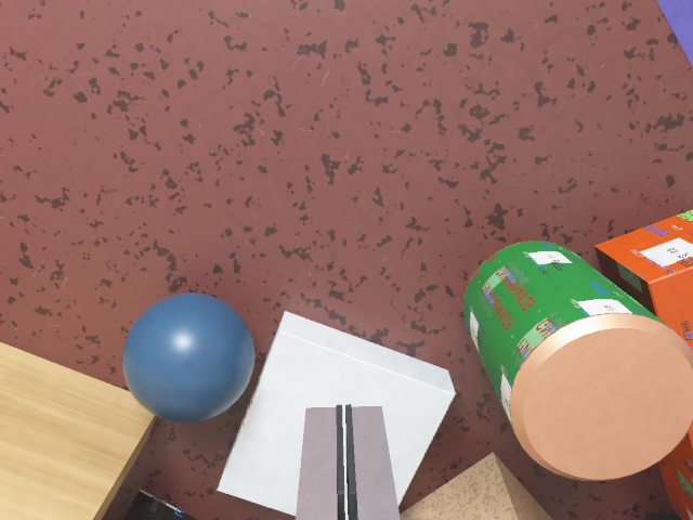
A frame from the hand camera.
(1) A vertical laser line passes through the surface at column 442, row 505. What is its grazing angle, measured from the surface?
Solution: 0 deg
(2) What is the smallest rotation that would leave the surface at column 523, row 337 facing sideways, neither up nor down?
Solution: 0 deg
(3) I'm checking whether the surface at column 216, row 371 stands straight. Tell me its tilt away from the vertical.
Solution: 53 deg
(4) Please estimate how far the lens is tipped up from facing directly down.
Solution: 17 deg
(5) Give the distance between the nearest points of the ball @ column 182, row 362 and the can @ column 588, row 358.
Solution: 5 inches
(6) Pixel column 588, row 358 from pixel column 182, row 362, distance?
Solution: 7 inches
